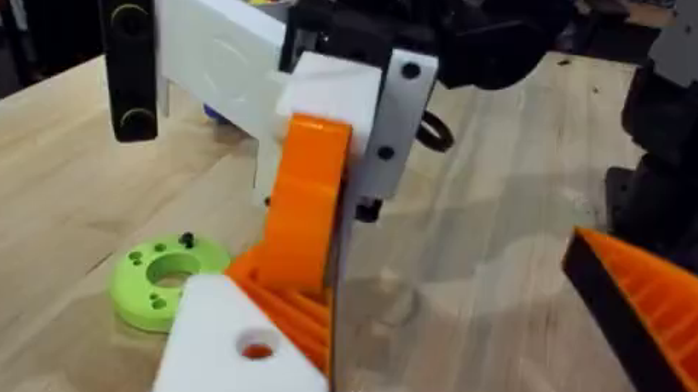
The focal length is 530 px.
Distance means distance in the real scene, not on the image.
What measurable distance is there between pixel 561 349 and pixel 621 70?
2.080 ft

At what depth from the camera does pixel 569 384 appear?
0.347m

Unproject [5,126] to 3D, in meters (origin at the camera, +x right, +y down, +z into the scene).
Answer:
(-0.388, -0.078, 0.580)

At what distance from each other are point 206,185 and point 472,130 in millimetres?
326

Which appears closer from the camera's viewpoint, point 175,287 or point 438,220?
point 175,287

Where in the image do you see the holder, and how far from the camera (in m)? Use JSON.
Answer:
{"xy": [131, 292], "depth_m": 0.358}

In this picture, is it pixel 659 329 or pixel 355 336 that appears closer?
pixel 659 329

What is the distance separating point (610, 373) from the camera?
35.6cm

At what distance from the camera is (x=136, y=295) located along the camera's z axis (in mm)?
355

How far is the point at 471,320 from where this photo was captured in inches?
15.23

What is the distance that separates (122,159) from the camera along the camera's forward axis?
538 millimetres

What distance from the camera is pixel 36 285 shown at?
15.08 inches

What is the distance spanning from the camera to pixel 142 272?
0.374 meters

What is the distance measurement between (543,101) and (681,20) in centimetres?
33.5

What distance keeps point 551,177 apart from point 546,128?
12.3 centimetres

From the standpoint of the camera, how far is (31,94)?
65.6 centimetres

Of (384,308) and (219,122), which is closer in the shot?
(384,308)

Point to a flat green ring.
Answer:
[167,266]

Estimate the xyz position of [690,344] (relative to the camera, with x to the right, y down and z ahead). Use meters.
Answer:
(0.075, 0.033, 0.119)
